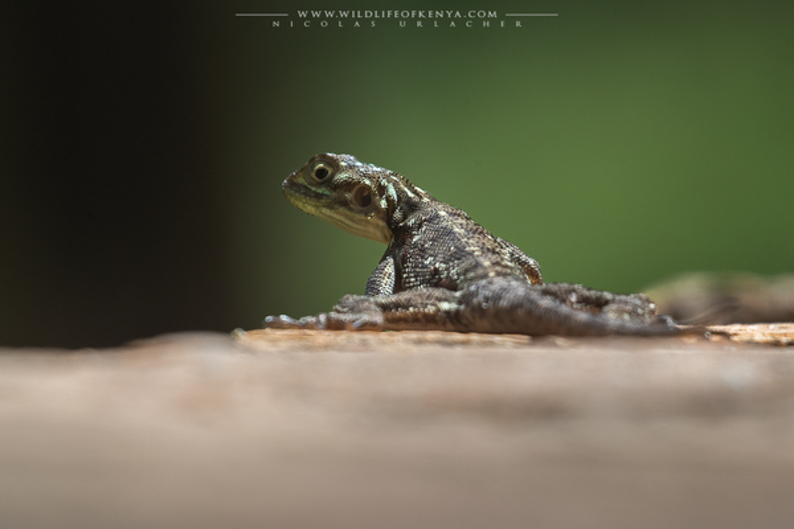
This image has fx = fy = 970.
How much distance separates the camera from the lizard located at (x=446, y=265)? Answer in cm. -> The lizard located at (x=446, y=265) sits about 17.5cm away.
